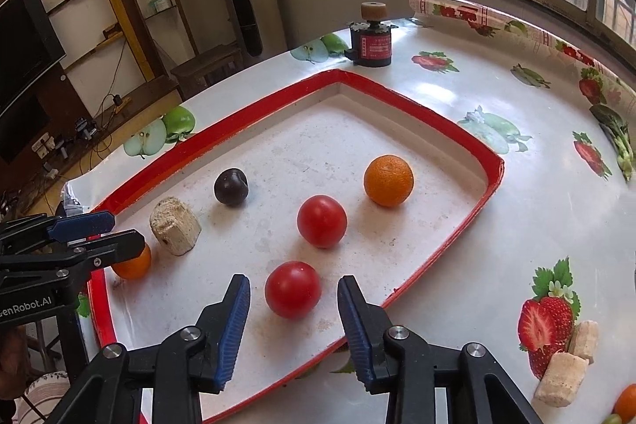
**As seen in the frame, should the red tomato at (293, 287) be carried up or down to reach the orange at (388, 180)?**
Up.

**Considering only width, is the red tomato at (293, 287) narrow enough to pass between fingers opened to 2in?**
Yes.

